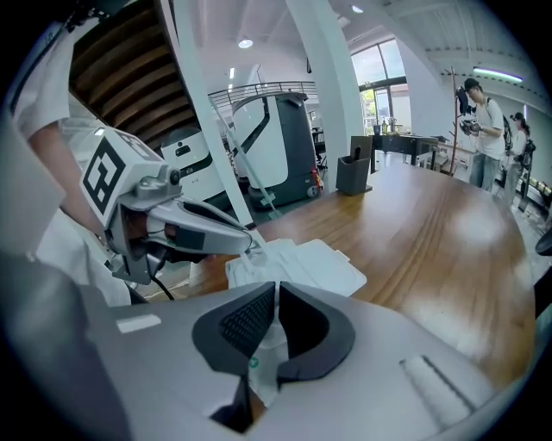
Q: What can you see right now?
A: I see my gripper's dark jaws over a pale, translucent item on a wooden table, with another gripper bearing a black-and-white marker on the left and a bright room with people in the background.
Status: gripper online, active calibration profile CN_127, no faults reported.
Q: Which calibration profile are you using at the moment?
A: Profile CN_127.
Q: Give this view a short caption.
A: Two grippers work with a pale item at a curved wooden table in a bright indoor space.
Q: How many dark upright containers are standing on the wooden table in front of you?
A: There is one dark container standing on the table.
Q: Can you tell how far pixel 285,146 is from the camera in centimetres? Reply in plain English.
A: 104.2 centimetres, roughly.
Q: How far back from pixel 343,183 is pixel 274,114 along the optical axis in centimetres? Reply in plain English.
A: 54.0 centimetres farther.
